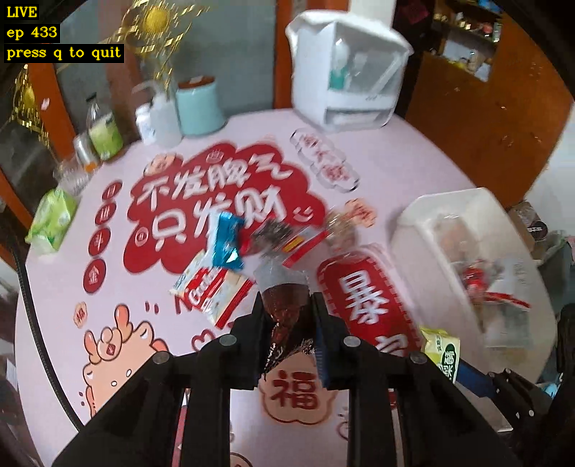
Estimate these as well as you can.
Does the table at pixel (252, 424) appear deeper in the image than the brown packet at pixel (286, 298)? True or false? True
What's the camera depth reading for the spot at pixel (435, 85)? Approx. 120.1 centimeters
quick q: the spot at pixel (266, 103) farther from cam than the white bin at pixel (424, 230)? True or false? True
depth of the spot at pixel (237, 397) Approx. 18.5 centimeters
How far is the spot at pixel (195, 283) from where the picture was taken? Approx. 23.8 centimeters
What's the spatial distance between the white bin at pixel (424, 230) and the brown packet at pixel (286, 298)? Approx. 18.5 centimeters
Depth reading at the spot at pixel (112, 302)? Approx. 22.7 centimeters
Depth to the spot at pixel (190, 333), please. Approx. 22.0 centimeters
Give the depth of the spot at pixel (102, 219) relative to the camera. Approx. 30.6 centimeters
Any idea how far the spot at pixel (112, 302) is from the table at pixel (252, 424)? Approx. 23.6 centimeters
